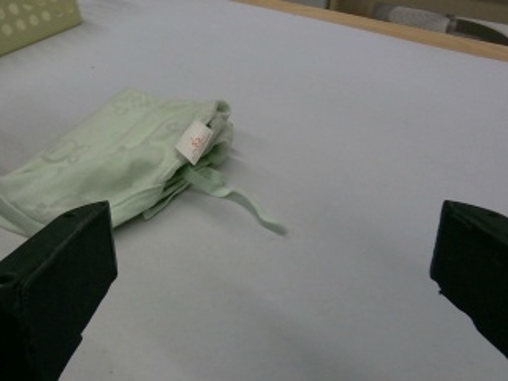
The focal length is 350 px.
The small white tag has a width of 1.7 centimetres.
